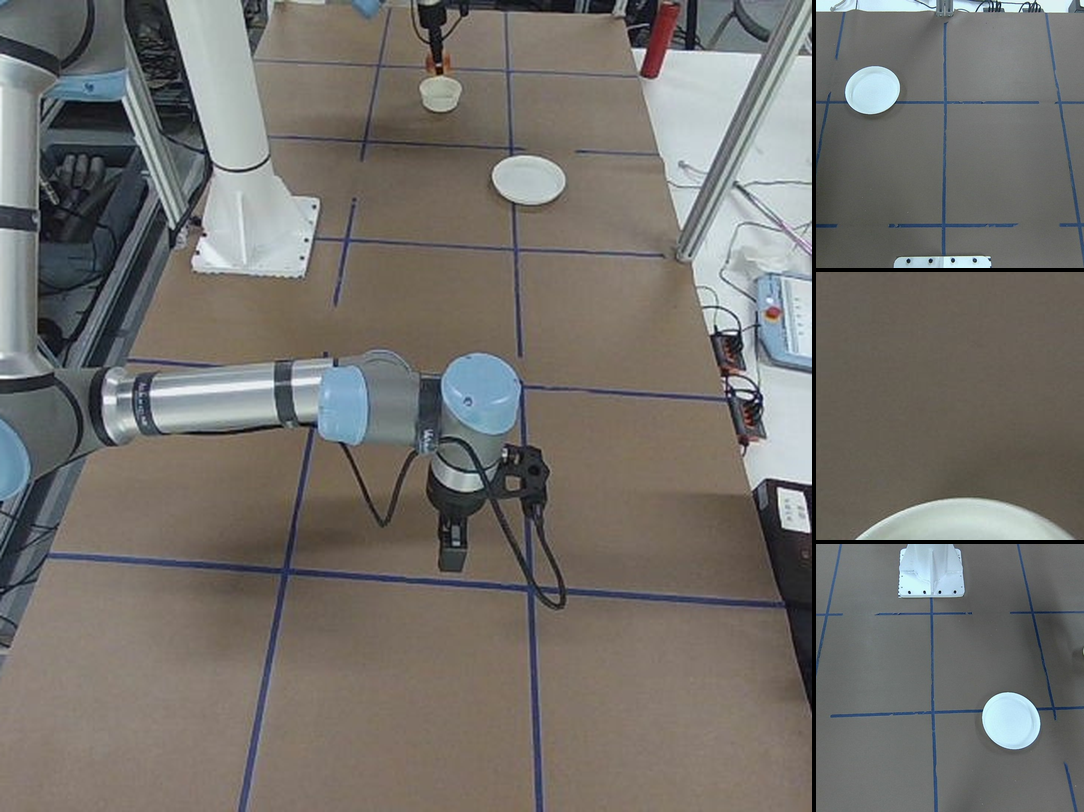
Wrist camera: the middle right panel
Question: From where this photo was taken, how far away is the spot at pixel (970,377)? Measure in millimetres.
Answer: 276

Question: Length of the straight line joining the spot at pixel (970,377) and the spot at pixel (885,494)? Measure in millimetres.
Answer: 64

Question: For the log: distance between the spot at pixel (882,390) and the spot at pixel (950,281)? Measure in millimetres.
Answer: 60

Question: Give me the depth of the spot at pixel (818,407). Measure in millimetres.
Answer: 281

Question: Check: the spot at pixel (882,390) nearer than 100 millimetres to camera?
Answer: No

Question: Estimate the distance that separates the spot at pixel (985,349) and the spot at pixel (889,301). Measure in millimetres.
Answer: 50

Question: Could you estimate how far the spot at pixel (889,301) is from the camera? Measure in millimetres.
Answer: 283

